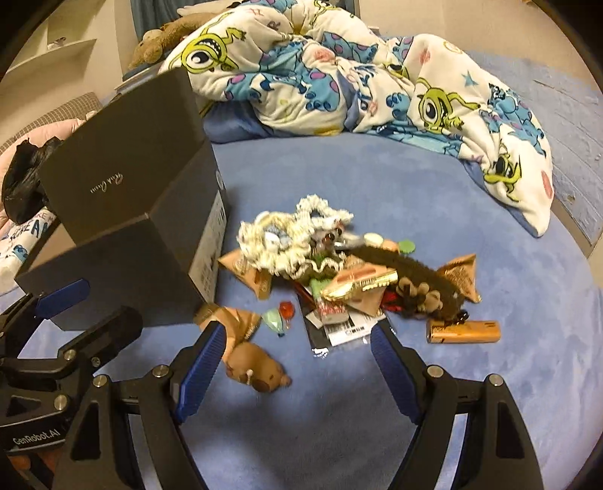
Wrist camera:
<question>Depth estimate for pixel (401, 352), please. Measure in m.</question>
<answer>Roughly 0.083 meters from the viewpoint.</answer>
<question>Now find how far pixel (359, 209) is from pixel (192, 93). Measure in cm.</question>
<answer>Around 27.1 centimeters.</answer>
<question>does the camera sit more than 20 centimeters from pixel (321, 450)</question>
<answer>No</answer>
